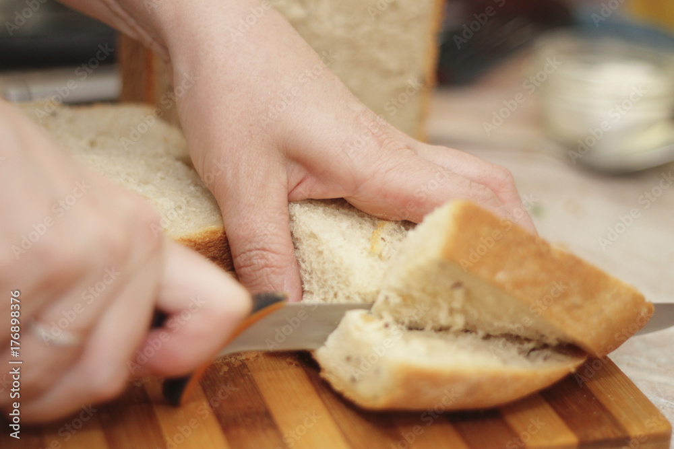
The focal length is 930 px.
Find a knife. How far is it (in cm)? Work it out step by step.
Position in the image: (307, 333)
Edge pixels: (153, 325), (670, 305)
Apparent size = √((670 - 153)² + (325 - 305)²) = 517 px
Physical size ≈ 19.0 cm
Depth = focal length × physical size / apparent size = 930 × 19.0 / 517 = 34.2 cm
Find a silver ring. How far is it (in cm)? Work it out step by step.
Position in the image: (54, 336)
Edge pixels: (28, 327), (81, 343)
Apparent size = √((81 - 28)² + (343 - 327)²) = 55 px
Physical size ≈ 1.6 cm
Depth = focal length × physical size / apparent size = 930 × 1.6 / 55 = 27.1 cm
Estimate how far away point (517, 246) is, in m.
0.327
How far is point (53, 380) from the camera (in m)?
0.285
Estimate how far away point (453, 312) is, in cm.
34.4
